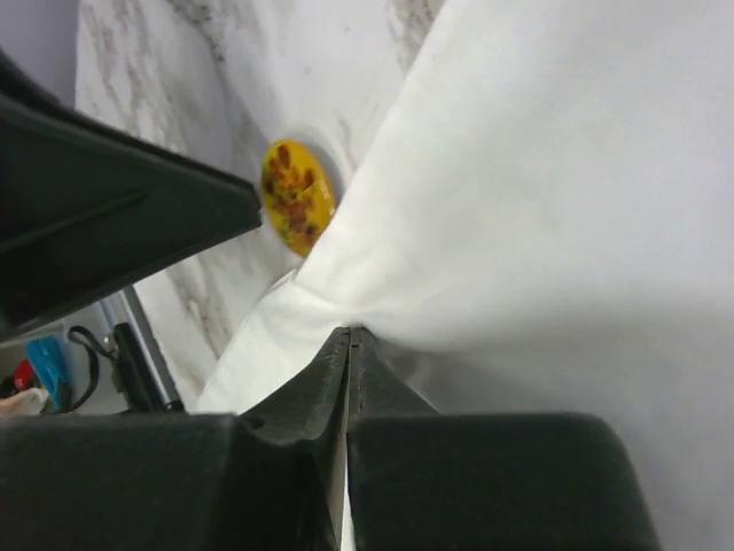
the surface at (319, 29) distance to camera = 14.3 cm
the surface at (375, 122) camera distance = 13.4 cm
the surface at (140, 218) z-depth = 14.2 cm
distance camera to the surface at (412, 215) = 12.7 cm
the surface at (211, 200) distance from lens = 14.8 cm
